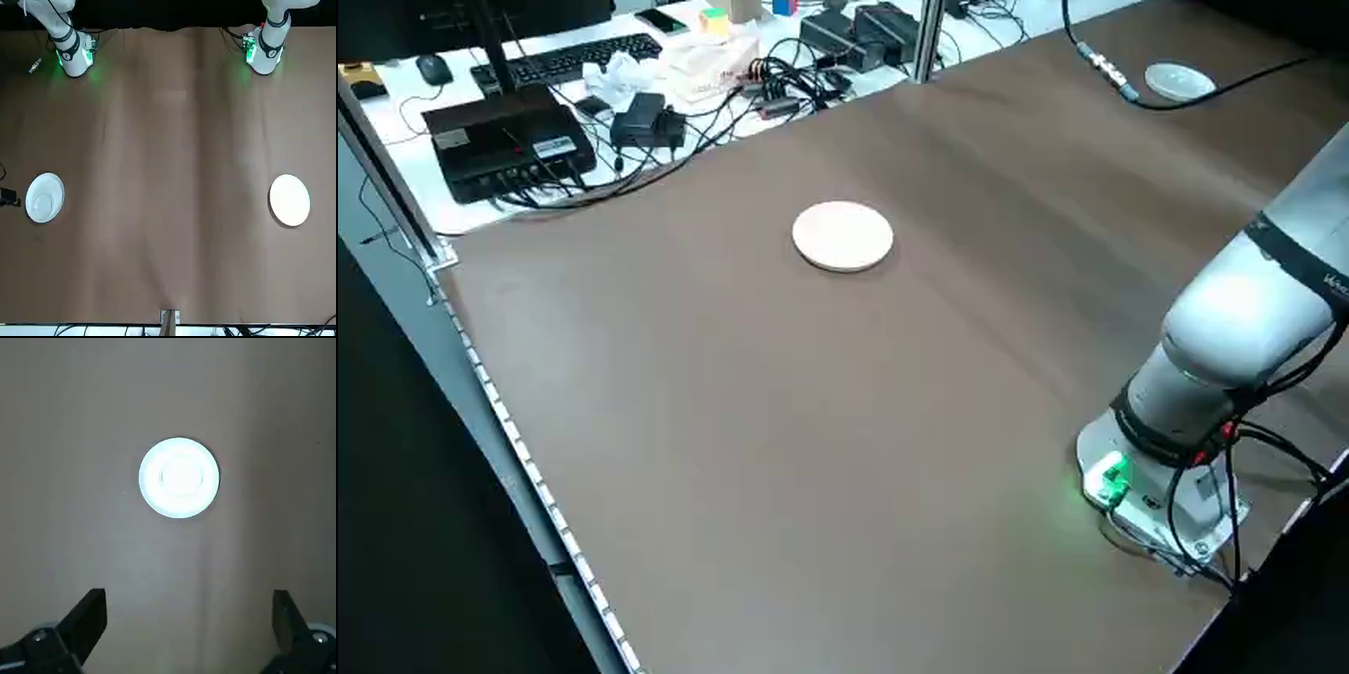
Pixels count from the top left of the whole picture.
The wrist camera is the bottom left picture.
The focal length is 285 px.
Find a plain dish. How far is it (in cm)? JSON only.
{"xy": [179, 478], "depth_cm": 67.3}
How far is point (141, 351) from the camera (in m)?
0.658
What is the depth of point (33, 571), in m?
0.685
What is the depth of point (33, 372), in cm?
65.6
